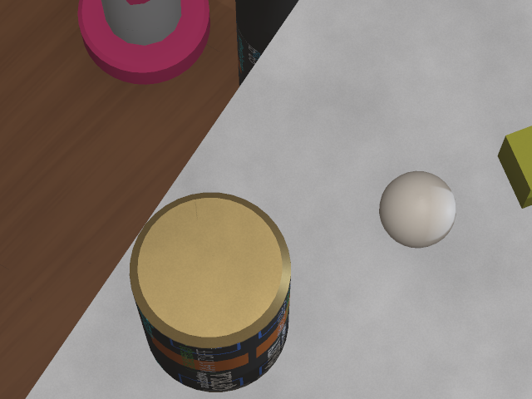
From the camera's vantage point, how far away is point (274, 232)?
0.765 metres

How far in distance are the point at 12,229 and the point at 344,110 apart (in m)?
0.577

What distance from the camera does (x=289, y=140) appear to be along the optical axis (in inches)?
35.20

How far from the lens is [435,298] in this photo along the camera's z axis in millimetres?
867

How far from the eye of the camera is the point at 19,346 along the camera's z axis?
1380 mm

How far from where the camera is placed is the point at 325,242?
2.877ft

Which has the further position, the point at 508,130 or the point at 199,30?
the point at 199,30

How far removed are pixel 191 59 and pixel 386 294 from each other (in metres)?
0.611

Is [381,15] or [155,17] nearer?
[381,15]

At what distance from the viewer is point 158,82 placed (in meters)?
1.447

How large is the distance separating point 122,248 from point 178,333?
66.1 centimetres

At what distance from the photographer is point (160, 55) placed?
1422 millimetres

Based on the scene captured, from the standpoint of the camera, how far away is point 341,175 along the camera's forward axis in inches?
34.96

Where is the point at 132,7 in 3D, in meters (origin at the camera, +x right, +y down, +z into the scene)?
(-0.108, -0.156, 1.353)

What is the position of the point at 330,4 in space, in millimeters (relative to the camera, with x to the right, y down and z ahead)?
(36, -107, 919)

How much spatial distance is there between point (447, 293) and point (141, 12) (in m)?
0.568

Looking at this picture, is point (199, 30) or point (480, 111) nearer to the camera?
point (480, 111)
